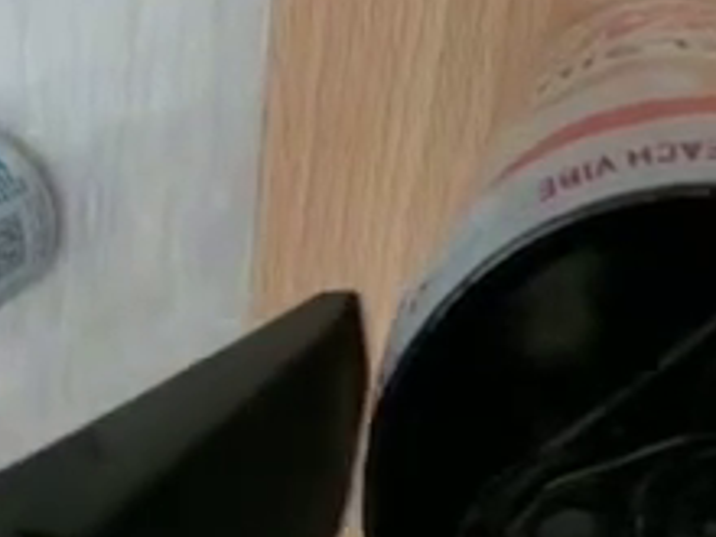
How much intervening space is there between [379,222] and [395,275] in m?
0.013

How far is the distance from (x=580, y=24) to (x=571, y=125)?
0.114m

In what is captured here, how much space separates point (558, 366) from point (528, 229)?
0.011m

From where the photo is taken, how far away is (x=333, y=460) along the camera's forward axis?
9.9 centimetres

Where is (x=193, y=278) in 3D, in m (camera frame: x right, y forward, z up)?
(-0.043, 0.314, -0.002)

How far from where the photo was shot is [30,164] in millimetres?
308

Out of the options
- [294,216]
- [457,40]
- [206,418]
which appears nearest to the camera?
[206,418]

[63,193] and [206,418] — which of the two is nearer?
[206,418]

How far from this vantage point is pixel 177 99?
296 mm

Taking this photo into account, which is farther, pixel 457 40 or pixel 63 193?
pixel 63 193

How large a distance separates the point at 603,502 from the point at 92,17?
0.243 meters

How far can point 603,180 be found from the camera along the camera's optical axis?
0.081m

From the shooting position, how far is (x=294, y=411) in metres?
0.089

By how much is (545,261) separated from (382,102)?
0.160 m

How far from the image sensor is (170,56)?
0.292 metres

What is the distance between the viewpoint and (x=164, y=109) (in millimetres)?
298

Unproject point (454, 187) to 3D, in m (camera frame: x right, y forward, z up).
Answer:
(0.022, 0.238, 0.018)

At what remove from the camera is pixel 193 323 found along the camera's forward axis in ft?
1.046

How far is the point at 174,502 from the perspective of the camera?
0.235 feet

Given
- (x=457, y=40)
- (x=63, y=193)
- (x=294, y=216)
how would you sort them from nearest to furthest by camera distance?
1. (x=457, y=40)
2. (x=294, y=216)
3. (x=63, y=193)

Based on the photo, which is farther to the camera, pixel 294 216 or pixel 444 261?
pixel 294 216

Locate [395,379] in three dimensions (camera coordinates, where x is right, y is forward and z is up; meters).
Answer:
(0.003, 0.084, -0.008)
